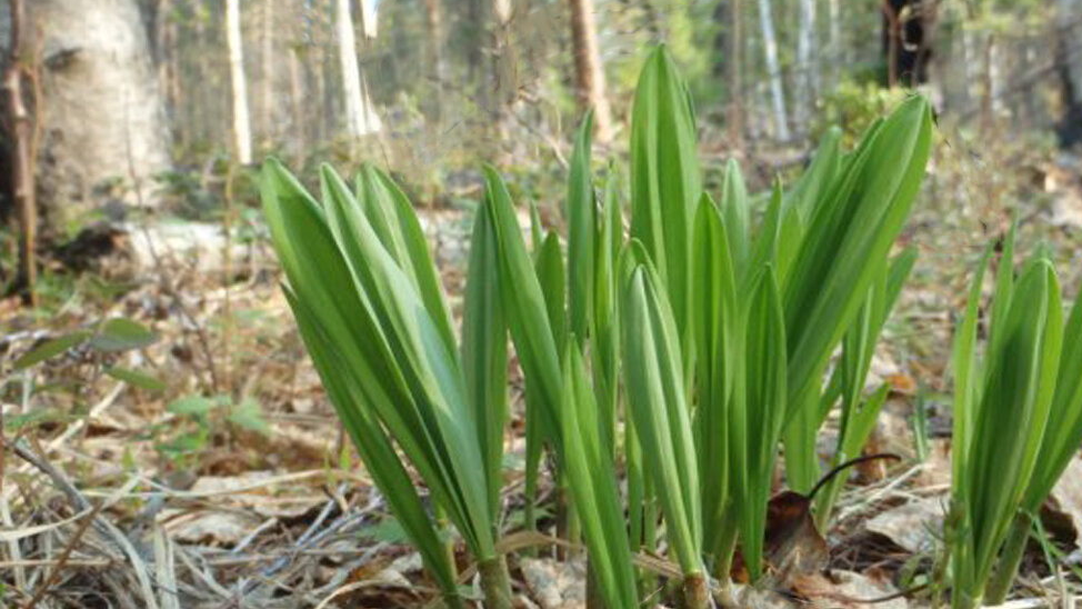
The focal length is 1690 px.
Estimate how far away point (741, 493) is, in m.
0.543
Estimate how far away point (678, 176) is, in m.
0.581
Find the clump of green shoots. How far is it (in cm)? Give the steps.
Pixel: (609, 353)
Edge pixels: (338, 407), (898, 289)
Apparent span = √((898 - 338)² + (407 - 289)²) = 572 px
Physical span ≈ 18.5 cm
Distance from the camera = focal length × physical span / apparent span = 1690 × 18.5 / 572 = 54.7 cm
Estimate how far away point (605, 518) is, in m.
0.507
